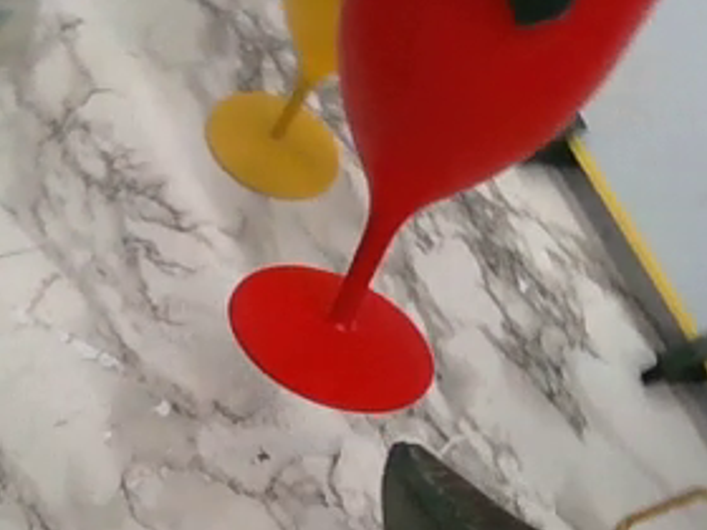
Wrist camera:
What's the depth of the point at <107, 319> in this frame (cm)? Roughly 42.3 cm.
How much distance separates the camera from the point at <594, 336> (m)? Roughly 0.545 m.
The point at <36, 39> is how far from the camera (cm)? Roughly 51.0 cm.
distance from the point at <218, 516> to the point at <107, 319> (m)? Roughly 0.100 m.
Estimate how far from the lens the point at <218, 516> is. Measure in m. Roughly 0.389 m.
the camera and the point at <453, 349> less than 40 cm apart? No.
